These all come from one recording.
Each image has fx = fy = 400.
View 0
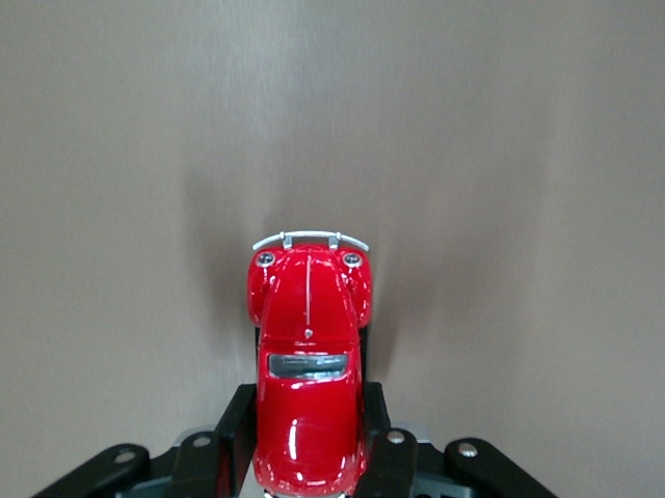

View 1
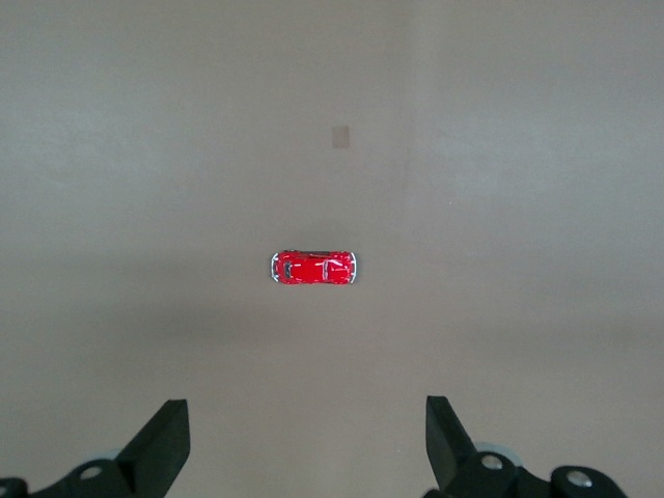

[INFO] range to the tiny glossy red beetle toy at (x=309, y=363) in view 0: 13.2 centimetres.
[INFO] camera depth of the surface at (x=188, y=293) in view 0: 15.9 centimetres.
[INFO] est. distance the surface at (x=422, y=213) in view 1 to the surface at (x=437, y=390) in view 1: 26.6 centimetres.
